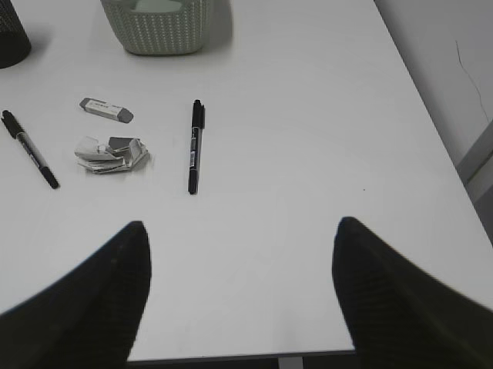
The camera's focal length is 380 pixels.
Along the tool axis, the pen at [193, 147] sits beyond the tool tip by 30.1 cm.
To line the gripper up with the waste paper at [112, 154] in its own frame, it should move 13.2 cm to the left and 7.3 cm down.
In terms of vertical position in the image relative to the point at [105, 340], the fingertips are further up.
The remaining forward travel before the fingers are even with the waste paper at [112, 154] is 26.7 cm.
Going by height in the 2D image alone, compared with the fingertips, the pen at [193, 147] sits higher.
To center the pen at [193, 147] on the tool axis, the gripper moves 5.2 cm to the left and 7.9 cm down.
